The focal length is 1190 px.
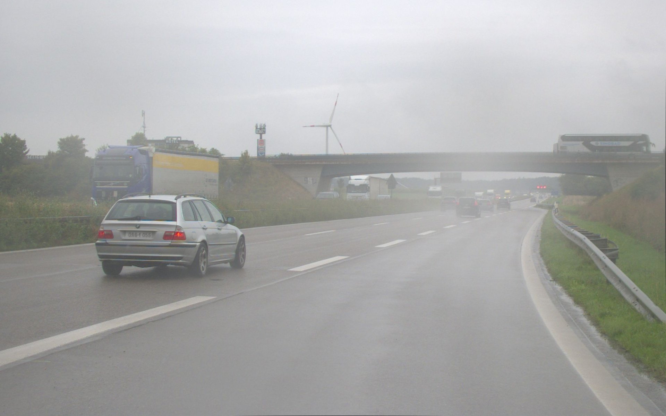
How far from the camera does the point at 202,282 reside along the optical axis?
19.2 metres

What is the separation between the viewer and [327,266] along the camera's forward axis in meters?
24.2

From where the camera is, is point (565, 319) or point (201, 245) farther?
point (201, 245)

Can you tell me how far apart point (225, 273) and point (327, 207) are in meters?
48.1

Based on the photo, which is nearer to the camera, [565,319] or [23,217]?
[565,319]

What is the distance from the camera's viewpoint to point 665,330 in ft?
41.2

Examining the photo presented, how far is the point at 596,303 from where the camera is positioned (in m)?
16.9

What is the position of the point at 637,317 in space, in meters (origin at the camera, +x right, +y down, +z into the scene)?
(3.79, 1.39, 14.70)

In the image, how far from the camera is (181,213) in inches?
724

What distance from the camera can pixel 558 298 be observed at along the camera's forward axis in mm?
18163

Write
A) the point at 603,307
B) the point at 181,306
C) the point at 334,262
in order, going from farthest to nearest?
the point at 334,262
the point at 603,307
the point at 181,306

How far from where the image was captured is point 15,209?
102 feet

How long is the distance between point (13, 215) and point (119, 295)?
43.2 feet

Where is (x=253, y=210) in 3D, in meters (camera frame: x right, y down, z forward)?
(-3.40, 0.29, 52.14)

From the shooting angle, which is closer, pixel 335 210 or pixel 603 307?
pixel 603 307

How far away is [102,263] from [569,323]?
7.38 m

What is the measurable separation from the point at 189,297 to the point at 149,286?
2.13ft

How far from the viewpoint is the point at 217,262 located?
20.8 meters

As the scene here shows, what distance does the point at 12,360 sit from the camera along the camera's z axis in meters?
10.1

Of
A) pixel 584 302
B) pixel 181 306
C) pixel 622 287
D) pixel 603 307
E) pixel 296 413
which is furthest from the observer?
pixel 622 287

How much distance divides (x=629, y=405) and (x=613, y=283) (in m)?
10.8

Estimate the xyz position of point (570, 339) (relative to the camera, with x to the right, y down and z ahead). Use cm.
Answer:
(267, 151, 1325)

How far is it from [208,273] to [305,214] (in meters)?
41.1
